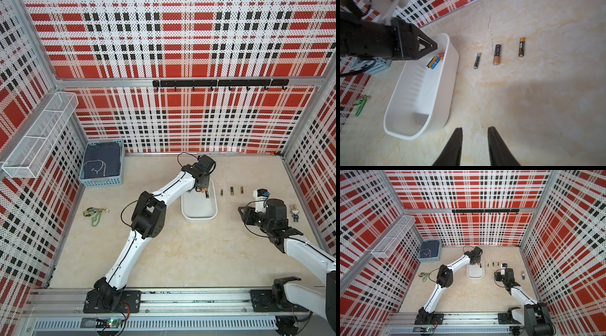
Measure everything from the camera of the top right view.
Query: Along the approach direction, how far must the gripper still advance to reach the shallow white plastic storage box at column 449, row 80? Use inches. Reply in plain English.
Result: 5.6 inches.
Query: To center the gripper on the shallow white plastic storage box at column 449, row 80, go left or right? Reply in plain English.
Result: Looks like left.
